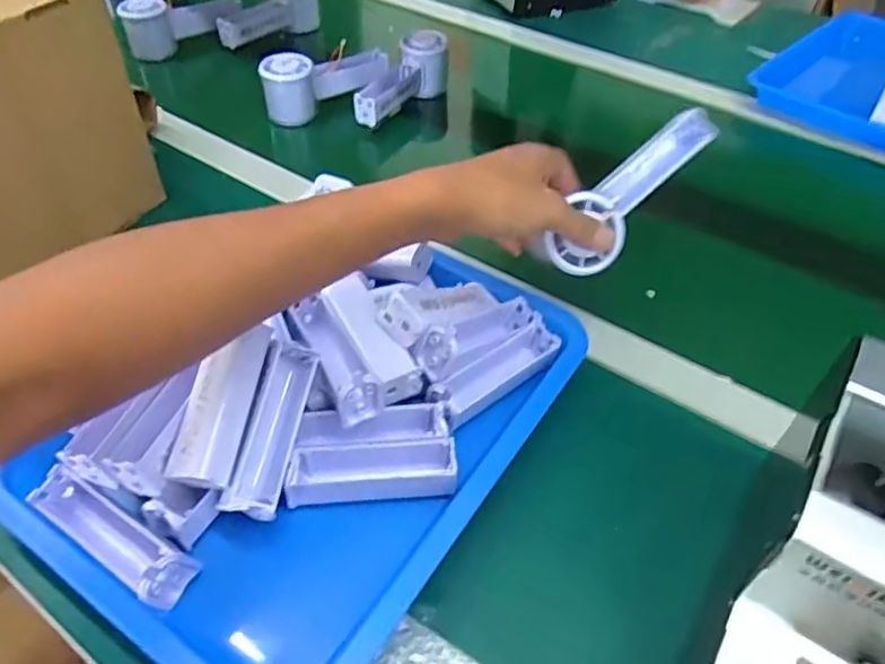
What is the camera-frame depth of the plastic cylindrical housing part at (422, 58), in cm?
76.8
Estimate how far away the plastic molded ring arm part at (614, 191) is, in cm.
48.6
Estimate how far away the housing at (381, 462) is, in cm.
40.6
